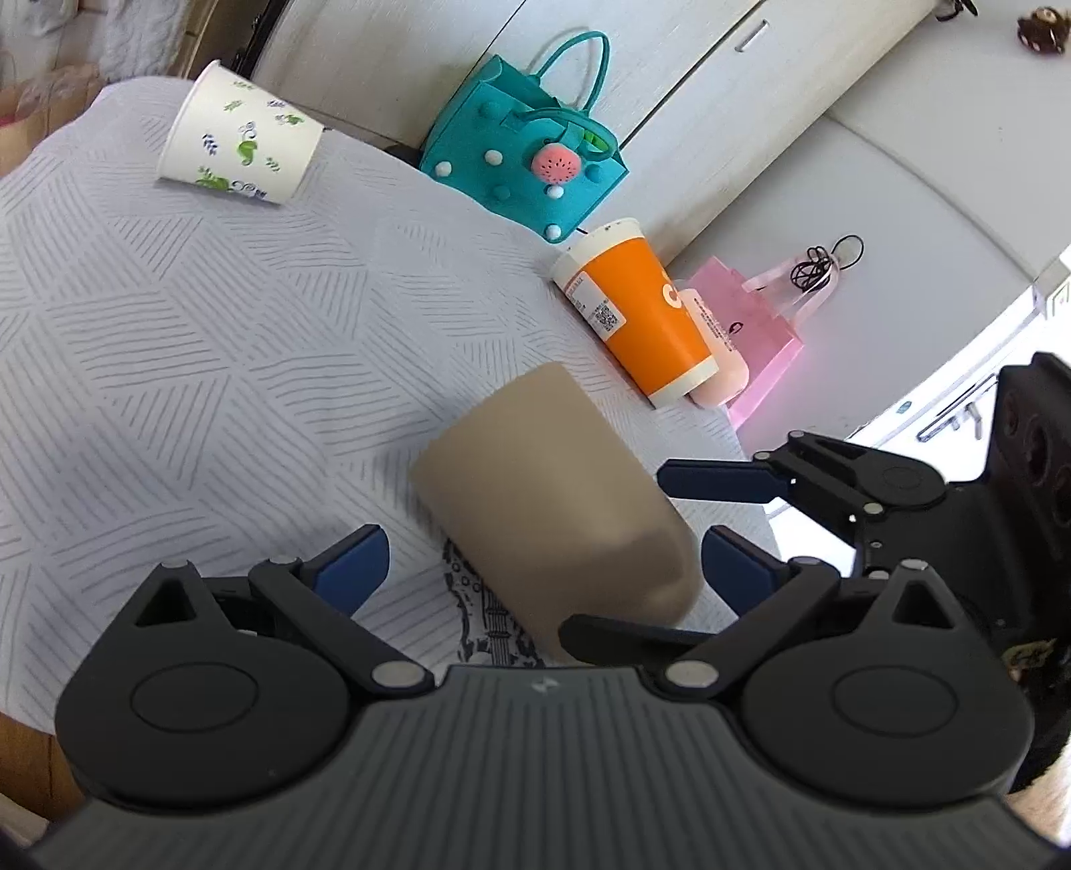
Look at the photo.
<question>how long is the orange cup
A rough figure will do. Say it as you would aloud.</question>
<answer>fourteen centimetres</answer>
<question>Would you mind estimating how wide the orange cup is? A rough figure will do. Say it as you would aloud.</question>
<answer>seven centimetres</answer>
